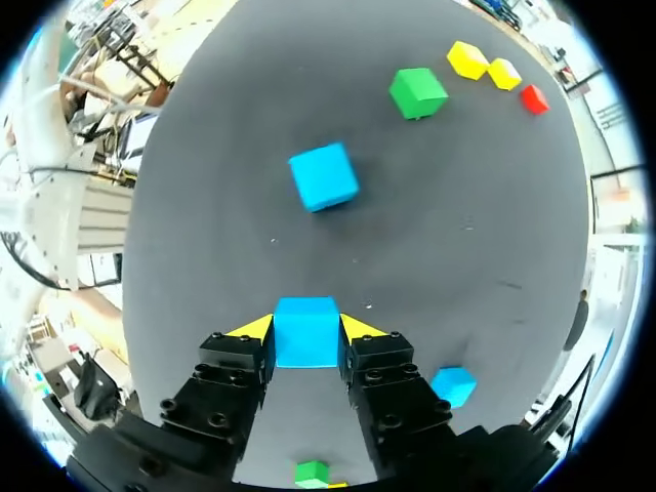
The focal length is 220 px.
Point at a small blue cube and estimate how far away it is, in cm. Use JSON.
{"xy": [324, 176], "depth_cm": 11.1}
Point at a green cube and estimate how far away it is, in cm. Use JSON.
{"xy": [417, 92], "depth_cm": 11.0}
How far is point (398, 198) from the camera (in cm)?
13.9
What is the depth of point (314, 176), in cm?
11.1
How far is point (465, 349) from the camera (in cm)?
13.7
